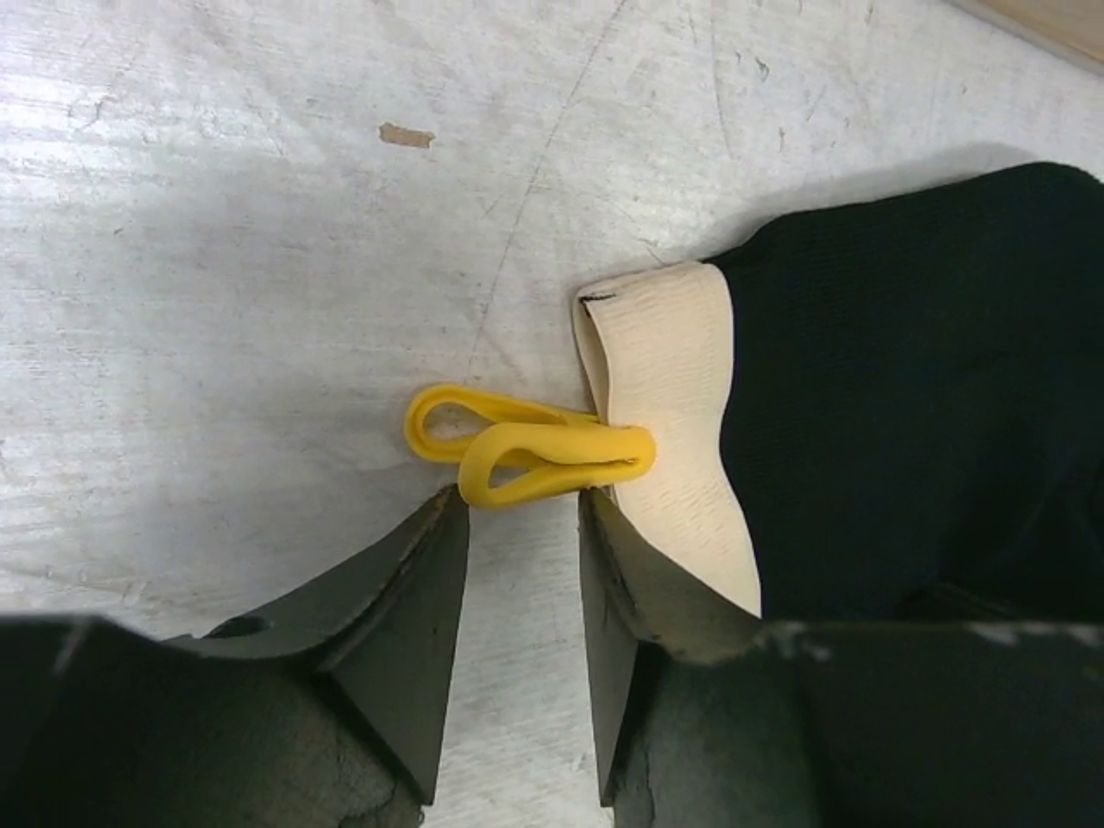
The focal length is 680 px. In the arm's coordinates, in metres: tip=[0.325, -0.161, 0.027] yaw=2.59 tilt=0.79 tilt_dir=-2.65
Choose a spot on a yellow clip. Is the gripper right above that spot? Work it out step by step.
Yellow clip: pixel (570, 452)
Where the gripper would land: (522, 497)
Offset right in the image ≈ 0.011 m
Offset up in the image ≈ 0.009 m
Image right, in the arm's axes = (cos(yaw), sin(yaw)) = (cos(2.59), sin(2.59)) = (-0.852, 0.524)
Image up, in the arm's axes = (-sin(yaw), cos(yaw)) = (-0.524, -0.852)
Move = offset right × image right + offset up × image up = 0.011 × (-0.852, 0.524) + 0.009 × (-0.524, -0.852) = (-0.014, -0.002) m
New position = tip + move = (0.325, -0.161) + (-0.014, -0.002) = (0.311, -0.163) m
Length of the move = √((-0.014)² + (-0.002)²) = 0.014 m
Lined up (within 0.02 m)? 0.014 < 0.02, so yes
